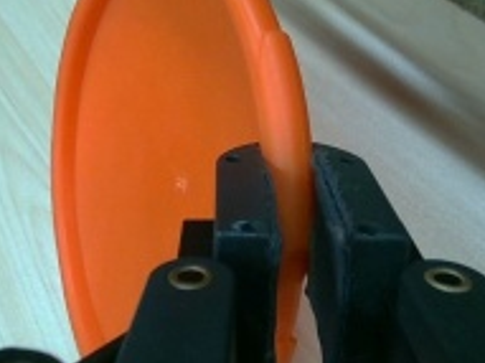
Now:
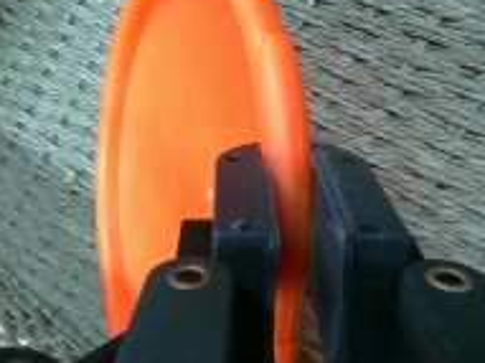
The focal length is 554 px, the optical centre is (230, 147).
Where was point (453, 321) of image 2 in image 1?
on the gripper
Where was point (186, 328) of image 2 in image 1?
on the gripper
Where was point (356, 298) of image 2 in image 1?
on the gripper
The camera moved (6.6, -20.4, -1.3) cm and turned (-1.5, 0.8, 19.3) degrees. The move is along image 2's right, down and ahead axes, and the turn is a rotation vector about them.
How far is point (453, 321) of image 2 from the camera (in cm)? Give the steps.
Same point in image 1: it moves with the camera, so can't triangulate
Estimated depth ≈ 5.9 cm
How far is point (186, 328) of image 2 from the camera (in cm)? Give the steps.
Same point in image 1: it moves with the camera, so can't triangulate
Estimated depth ≈ 6.0 cm
